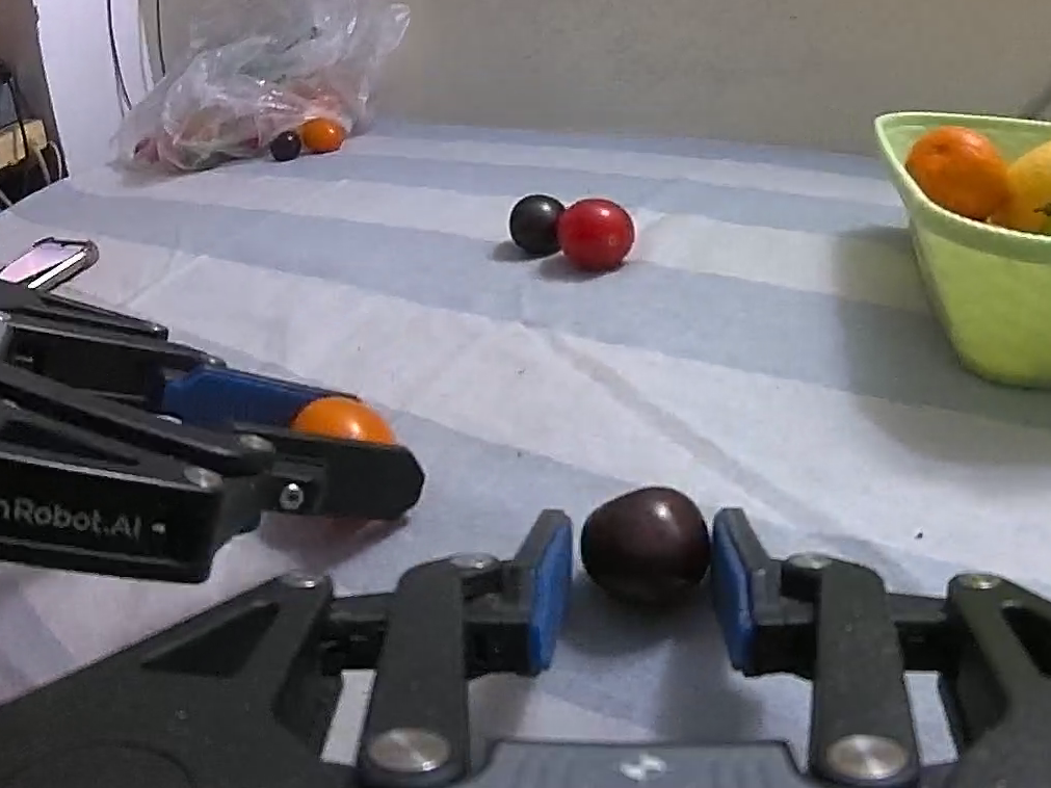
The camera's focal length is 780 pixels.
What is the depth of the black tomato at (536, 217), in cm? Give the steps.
Physical size ~ 2.6 cm
Edge pixels: (531, 257), (539, 195)
Size in the image = sqrt((539 - 531)**2 + (257 - 195)**2) = 63 px
Distance from the camera = focal length * physical size / size in the image = 780 * 2.6 / 63 = 32.2 cm
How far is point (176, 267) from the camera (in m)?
0.349
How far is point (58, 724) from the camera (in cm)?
4.9
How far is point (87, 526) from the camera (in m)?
0.096
